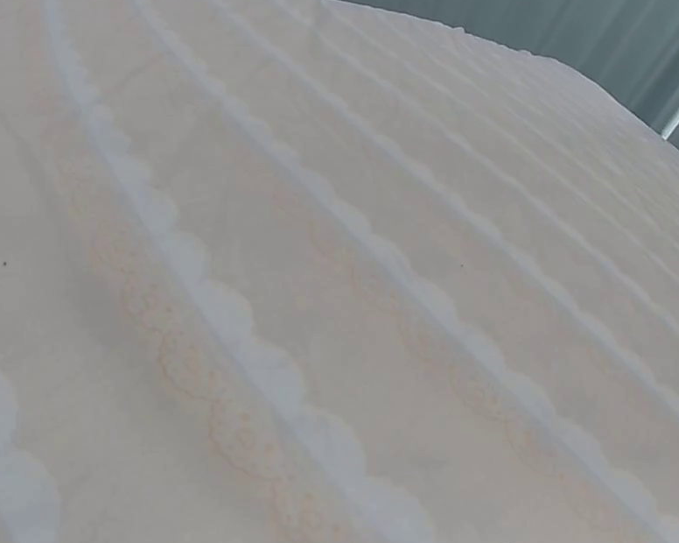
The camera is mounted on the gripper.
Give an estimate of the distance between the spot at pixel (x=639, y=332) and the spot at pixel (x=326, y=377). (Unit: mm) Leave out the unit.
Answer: 188
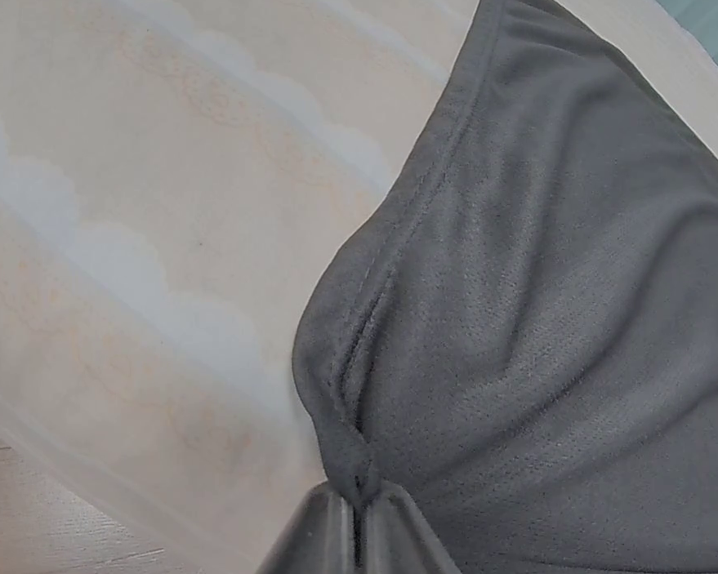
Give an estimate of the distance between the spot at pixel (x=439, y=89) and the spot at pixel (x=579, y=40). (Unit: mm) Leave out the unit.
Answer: 157
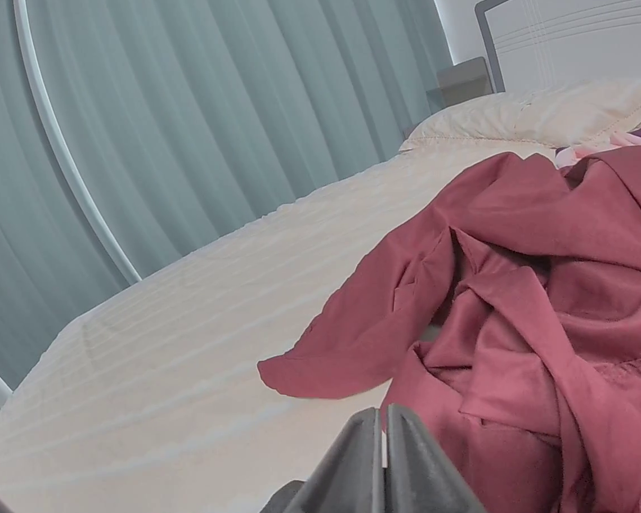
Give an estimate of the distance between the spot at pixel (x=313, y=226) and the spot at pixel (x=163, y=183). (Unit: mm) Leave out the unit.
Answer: 943
